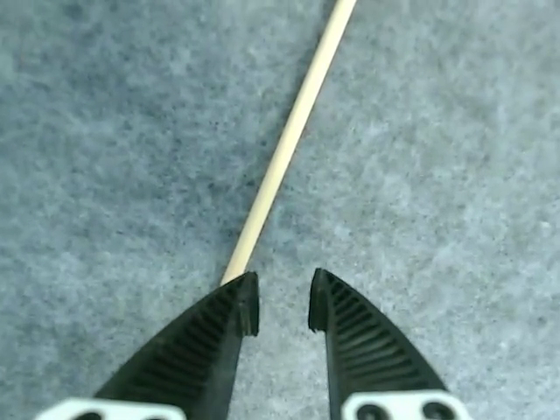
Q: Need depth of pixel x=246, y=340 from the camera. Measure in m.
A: 0.137 m
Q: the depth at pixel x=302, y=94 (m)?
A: 0.127 m
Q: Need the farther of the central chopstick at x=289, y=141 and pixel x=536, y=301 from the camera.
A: pixel x=536, y=301
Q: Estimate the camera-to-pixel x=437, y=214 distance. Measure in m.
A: 0.140 m
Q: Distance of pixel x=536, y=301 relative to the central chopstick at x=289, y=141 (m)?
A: 0.113 m
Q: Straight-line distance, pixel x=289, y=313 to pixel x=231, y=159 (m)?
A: 0.057 m
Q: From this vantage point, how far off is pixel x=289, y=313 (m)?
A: 0.138 m
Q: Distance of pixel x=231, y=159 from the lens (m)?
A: 0.128 m
